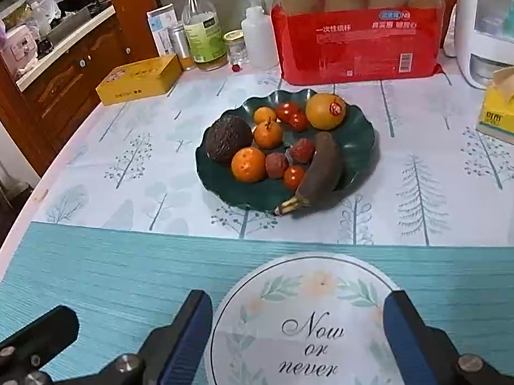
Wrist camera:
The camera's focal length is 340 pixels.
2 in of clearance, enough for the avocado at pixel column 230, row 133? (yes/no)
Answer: No.
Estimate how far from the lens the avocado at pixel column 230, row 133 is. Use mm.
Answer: 424
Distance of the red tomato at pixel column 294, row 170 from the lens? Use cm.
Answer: 40.4
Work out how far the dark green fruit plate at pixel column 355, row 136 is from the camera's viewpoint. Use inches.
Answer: 17.7
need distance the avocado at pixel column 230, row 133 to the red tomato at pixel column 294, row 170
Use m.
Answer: 0.101
